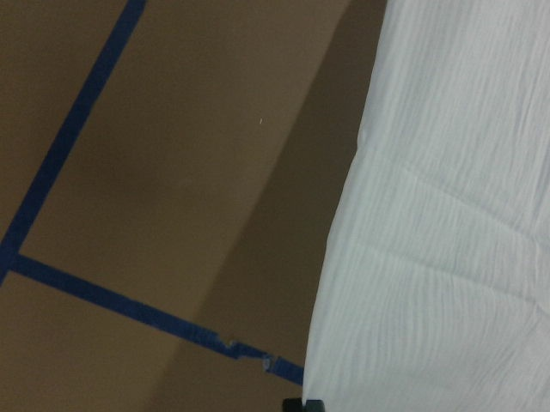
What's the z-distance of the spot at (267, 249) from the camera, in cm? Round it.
25 cm.
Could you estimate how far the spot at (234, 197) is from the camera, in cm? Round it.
About 25 cm from the camera.
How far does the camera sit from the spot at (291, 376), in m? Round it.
Looks like 0.25 m.
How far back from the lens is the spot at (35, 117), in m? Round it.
0.23 m.
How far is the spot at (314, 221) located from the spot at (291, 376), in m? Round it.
About 0.10 m, straight-line.
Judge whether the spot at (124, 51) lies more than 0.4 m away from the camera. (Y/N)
N.
